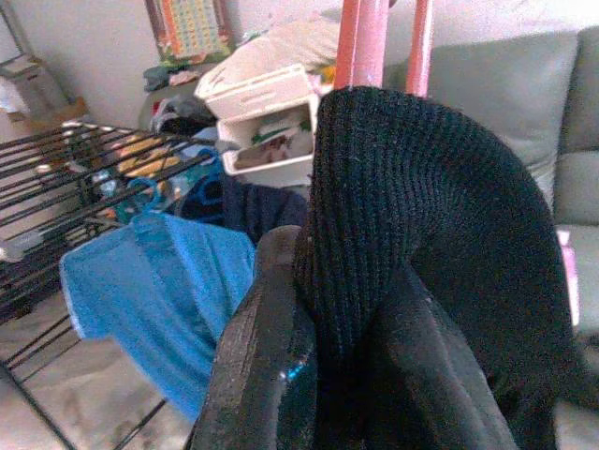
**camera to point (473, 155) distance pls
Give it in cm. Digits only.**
7.4

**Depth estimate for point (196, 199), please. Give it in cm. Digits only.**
95.7

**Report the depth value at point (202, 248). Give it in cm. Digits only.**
85.4

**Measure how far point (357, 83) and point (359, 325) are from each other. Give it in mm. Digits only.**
48

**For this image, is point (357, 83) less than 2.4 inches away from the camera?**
No

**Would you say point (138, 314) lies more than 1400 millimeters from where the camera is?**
No

